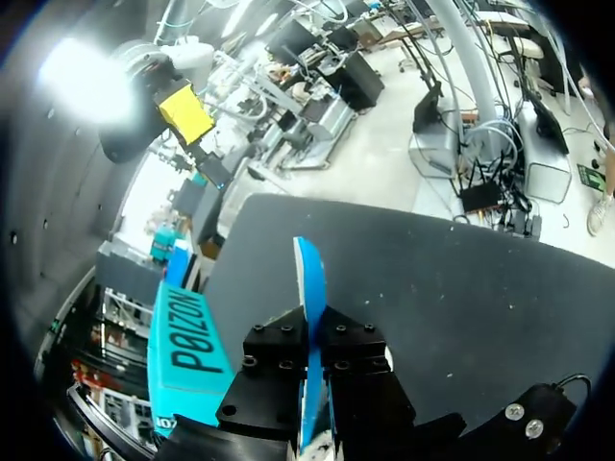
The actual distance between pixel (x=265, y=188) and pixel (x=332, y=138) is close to 0.84 m.
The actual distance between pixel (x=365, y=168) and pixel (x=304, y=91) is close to 1.86 m.
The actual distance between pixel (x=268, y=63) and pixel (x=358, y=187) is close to 2.91 m.
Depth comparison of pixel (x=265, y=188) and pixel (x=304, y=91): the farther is pixel (x=304, y=91).
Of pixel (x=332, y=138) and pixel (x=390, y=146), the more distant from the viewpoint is pixel (x=332, y=138).
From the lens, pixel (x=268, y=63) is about 2.39 m away.
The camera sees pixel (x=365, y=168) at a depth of 1.40 m.
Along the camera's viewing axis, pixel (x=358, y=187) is 1.36 m out.
